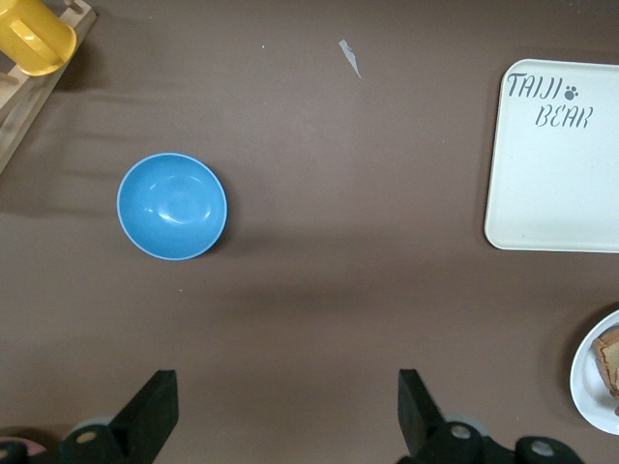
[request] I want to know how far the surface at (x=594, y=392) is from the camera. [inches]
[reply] 23.2
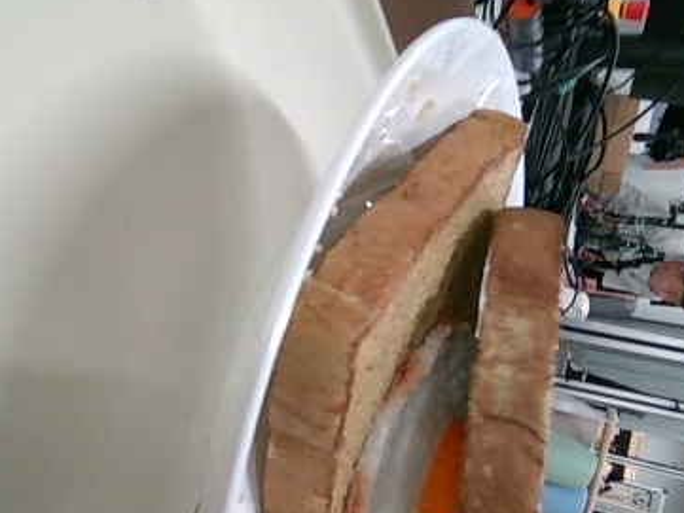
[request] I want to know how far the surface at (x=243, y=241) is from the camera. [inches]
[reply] 9.9
